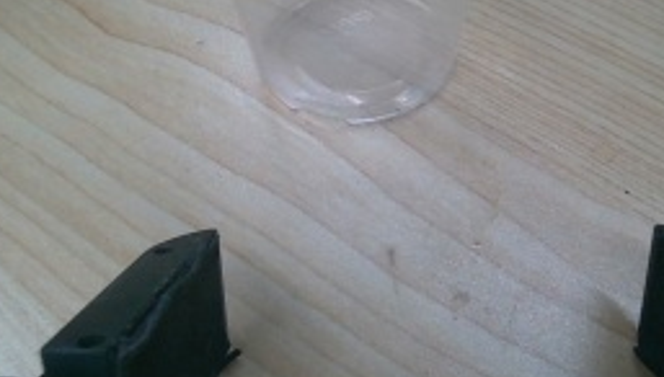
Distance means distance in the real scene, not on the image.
<question>How far is the spot at pixel x=257, y=367 away from the spot at pixel x=104, y=104?</question>
<answer>approx. 75 millimetres</answer>
<question>I want to know how far the spot at pixel x=104, y=104 is from the camera.</question>
<answer>approx. 137 millimetres</answer>
<question>depth of the spot at pixel x=52, y=65</question>
<answer>approx. 146 millimetres</answer>
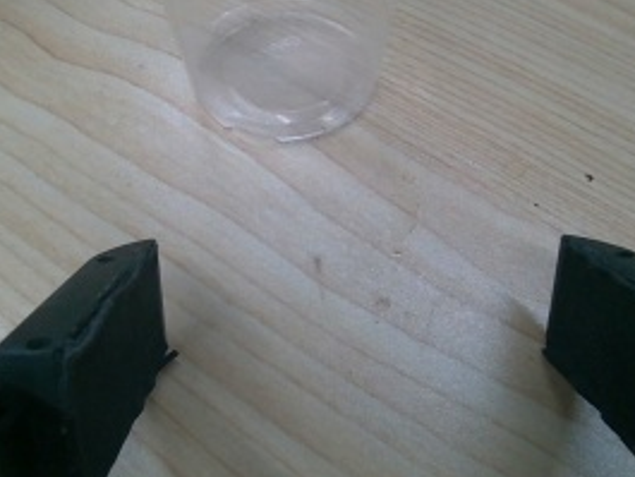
<question>How far is the spot at pixel x=355, y=29 away from the spot at pixel x=85, y=219?</question>
<answer>approx. 72 millimetres</answer>
<question>I want to know how far the spot at pixel x=418, y=461 is from the camera.</question>
<answer>approx. 93 millimetres</answer>
<question>depth of the spot at pixel x=168, y=264</question>
<answer>approx. 111 millimetres</answer>
